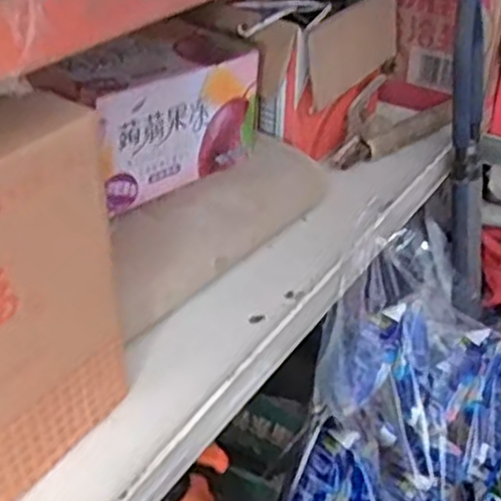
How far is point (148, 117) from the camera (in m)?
0.81
